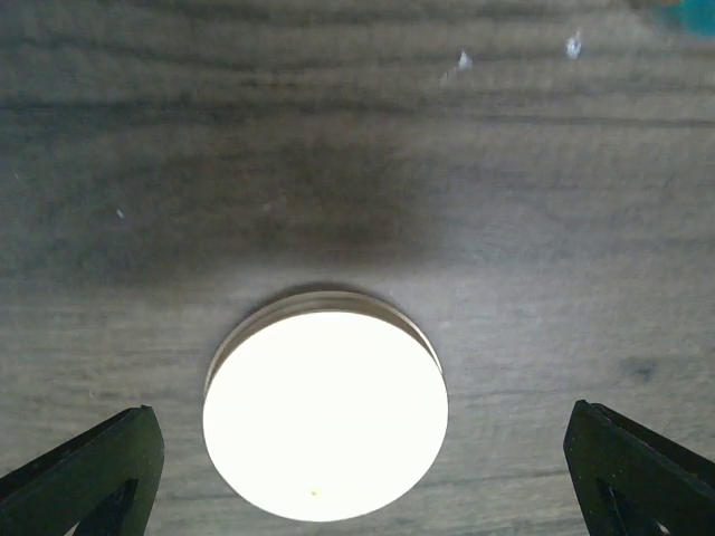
Input: What is the true 3D distance from point (390,171) to point (19,32)?
Output: 4in
Input: I need the actual distance from point (476,178) to point (46,42), not the on-screen one.
Output: 5in
Input: Point (19,32) and point (585,131): which of them is farther from the lens?
Output: point (585,131)
Input: What's the camera's distance to point (180,460)?
Output: 6in
Input: I'd like the distance from the camera to point (390,171).
Output: 5in
Input: How far does the camera sit from point (303,491)?
Output: 6in
Input: Would you say point (46,42) lies more than 9in from where the camera is? Reply YES or NO.
Output: NO
Input: Camera distance of point (476,178)?
Output: 5in
